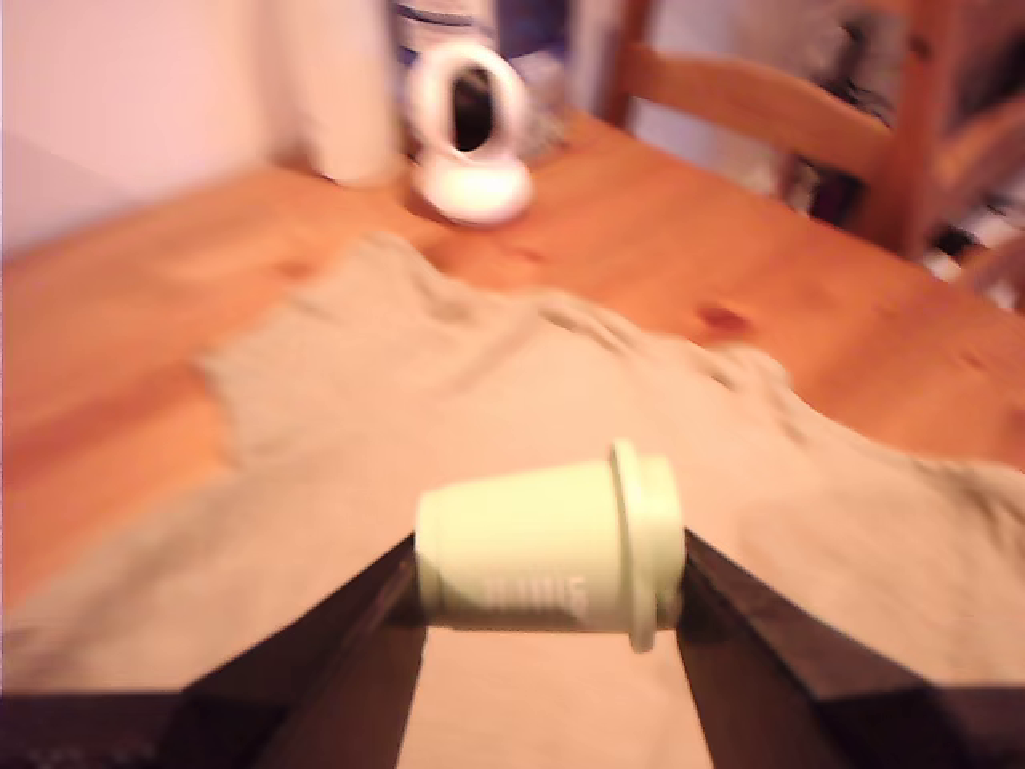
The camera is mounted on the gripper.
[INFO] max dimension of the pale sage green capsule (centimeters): 4.4
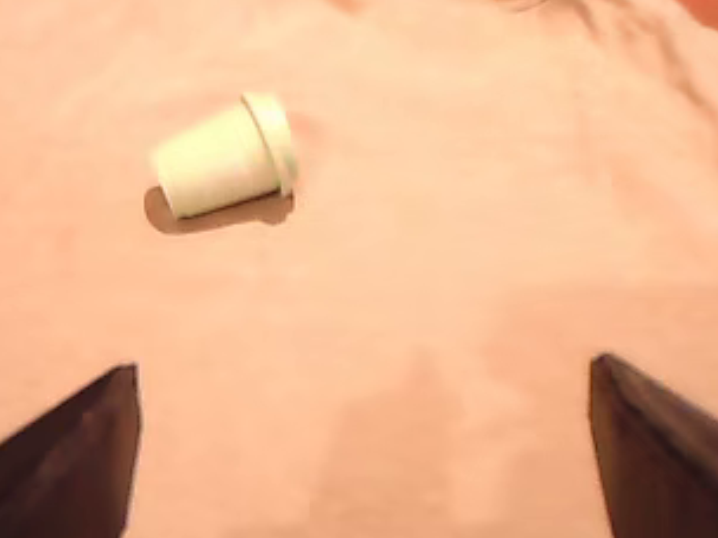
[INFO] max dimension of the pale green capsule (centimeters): 4.3
